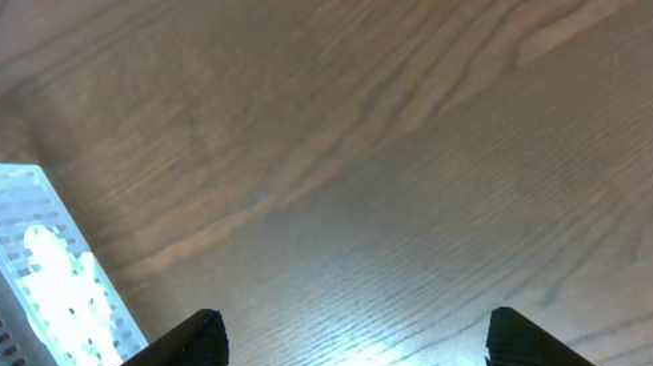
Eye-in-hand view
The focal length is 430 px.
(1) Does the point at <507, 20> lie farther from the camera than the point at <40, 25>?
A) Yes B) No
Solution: B
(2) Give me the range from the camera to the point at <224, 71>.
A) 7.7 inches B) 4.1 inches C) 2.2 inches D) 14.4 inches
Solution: D
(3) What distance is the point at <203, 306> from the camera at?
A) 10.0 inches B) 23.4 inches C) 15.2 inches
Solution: C
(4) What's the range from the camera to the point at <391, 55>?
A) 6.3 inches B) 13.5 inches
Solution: B
